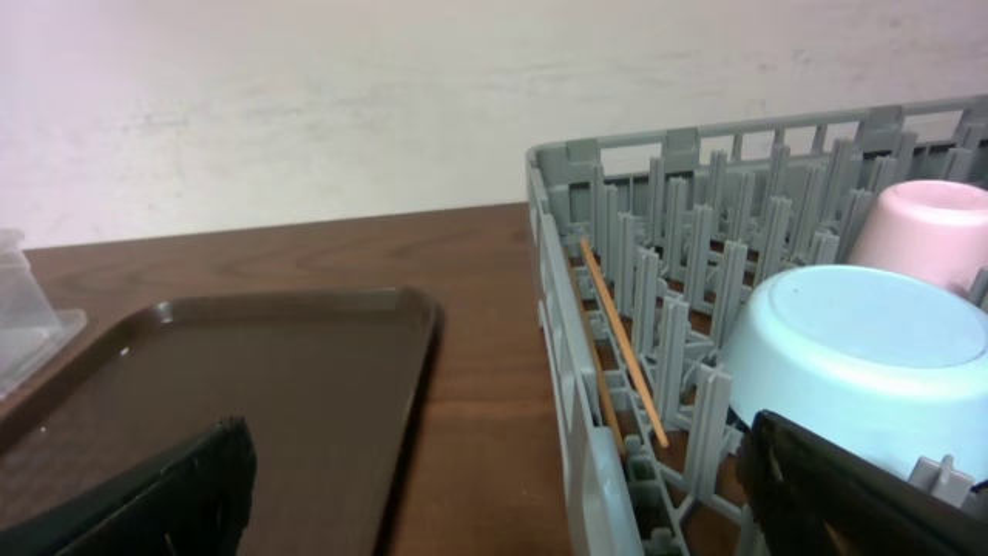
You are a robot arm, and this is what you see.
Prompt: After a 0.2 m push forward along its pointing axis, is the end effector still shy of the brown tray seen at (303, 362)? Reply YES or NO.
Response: YES.

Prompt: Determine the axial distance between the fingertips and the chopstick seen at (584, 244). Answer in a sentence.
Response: Looking down the gripper's axis, the fingertips are behind the chopstick seen at (584, 244) by 0.372 m.

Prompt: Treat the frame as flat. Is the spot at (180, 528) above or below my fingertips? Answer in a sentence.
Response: In the frame, the spot at (180, 528) is below the fingertips.

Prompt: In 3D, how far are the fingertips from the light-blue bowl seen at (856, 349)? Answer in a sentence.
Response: From the end effector fingertips to the light-blue bowl it is 0.188 m.

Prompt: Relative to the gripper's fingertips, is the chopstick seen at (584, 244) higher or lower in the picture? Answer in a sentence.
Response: The chopstick seen at (584, 244) is higher in the picture.

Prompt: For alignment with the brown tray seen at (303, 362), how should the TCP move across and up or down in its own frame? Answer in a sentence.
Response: The in-plane displacement from the gripper axis to the brown tray seen at (303, 362) amounts to 0.149 m left and 0.155 m down.

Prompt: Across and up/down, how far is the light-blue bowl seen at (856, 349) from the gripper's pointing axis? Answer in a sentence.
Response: To line the gripper up with the light-blue bowl seen at (856, 349) in its own frame, it should move 0.151 m right and 0.042 m down.

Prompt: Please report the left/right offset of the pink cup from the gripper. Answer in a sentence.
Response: Measured sideways from the fingers, the position of the pink cup is 0.236 m right.

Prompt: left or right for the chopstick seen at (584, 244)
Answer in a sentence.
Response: The lateral correction needed for the chopstick seen at (584, 244) is to the right.

